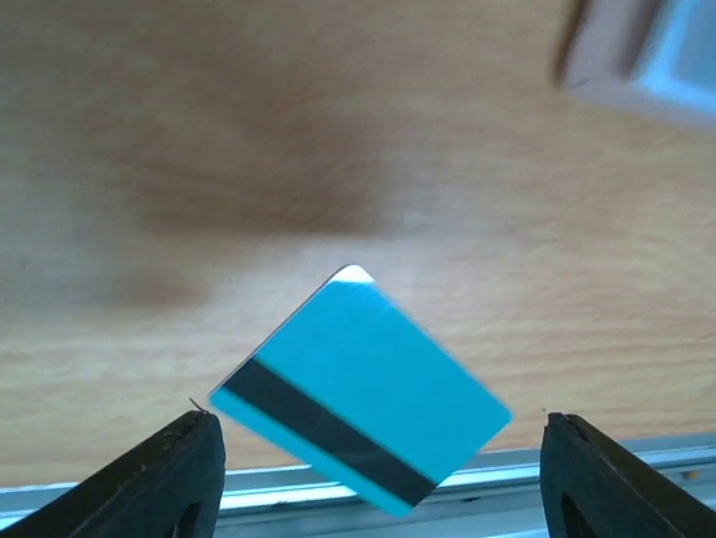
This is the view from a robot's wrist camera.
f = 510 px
### How far apart are pixel (123, 231) and pixel (439, 246) in real space, point to point? Roughly is fine. Spell it out.
Seventy-seven millimetres

### Determine whether pixel (513, 496) is positioned farther from the camera than pixel (439, 246). (yes/no)
Yes

### Depth to pixel (276, 532), please. Roughly is fine. Spell it out.
One hundred seventy-six millimetres

### Estimate how far from the lens pixel (436, 536) is. Roughly is fine. Spell it out.
One hundred eighty-nine millimetres

### What distance separates pixel (588, 179) from pixel (276, 532)? Roughly is fine. Spell it out.
One hundred fifty-one millimetres

### Could you estimate how far pixel (179, 315) is from the camera? Roughly is fine. Spell it out.
One hundred twenty-seven millimetres

### Is it pixel (123, 231) or pixel (588, 179) that's farther from the camera?
Pixel (588, 179)

### Length of the straight line joining pixel (179, 315) and pixel (513, 496)? Roughly is fine. Spell it out.
One hundred fifty-six millimetres

